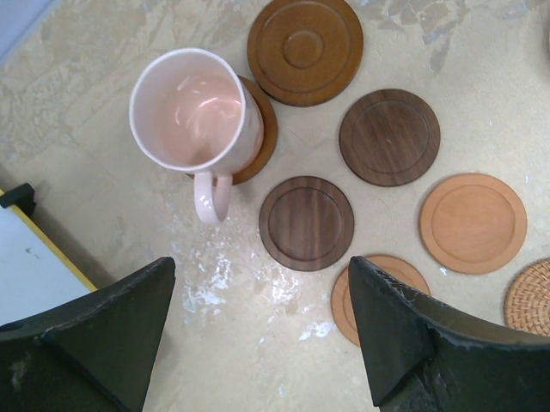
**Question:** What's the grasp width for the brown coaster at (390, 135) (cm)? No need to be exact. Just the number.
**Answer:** 9

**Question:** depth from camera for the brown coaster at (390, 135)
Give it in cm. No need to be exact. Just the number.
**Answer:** 30

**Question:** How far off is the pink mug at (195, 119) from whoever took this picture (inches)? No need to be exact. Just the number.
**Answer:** 13

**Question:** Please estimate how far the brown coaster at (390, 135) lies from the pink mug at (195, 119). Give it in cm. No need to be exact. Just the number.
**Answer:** 18

